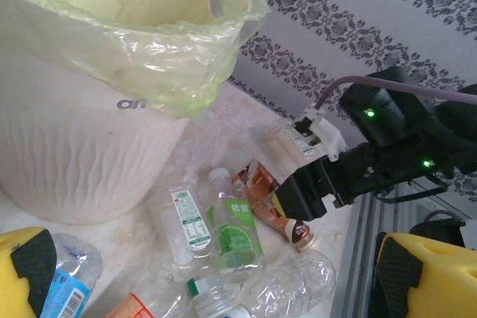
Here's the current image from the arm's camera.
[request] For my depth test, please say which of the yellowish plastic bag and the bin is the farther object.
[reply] The yellowish plastic bag.
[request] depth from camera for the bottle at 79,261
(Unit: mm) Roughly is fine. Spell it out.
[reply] Three hundred twenty-six millimetres.
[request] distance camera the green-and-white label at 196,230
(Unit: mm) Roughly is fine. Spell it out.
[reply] Three hundred ninety-eight millimetres.
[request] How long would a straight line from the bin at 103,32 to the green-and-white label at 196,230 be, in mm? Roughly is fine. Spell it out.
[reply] Two hundred seventy-two millimetres.
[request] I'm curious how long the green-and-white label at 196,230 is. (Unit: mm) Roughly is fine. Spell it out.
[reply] Seventy-seven millimetres.
